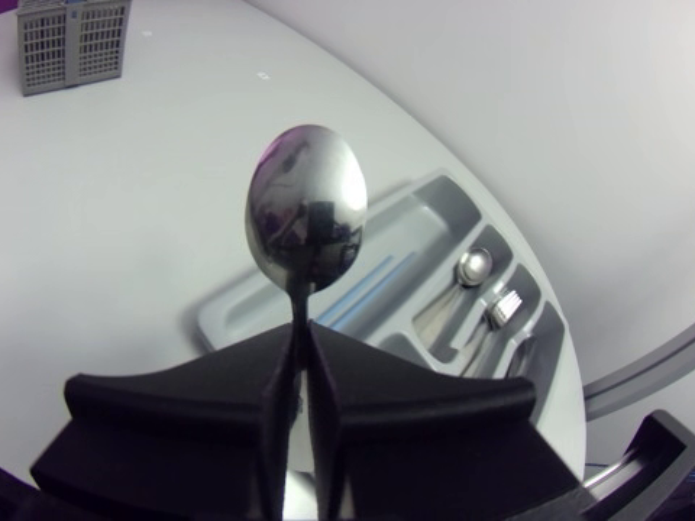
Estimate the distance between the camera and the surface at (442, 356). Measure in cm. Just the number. 27.8
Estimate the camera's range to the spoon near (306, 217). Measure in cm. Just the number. 7.6
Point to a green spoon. Green spoon not visible.
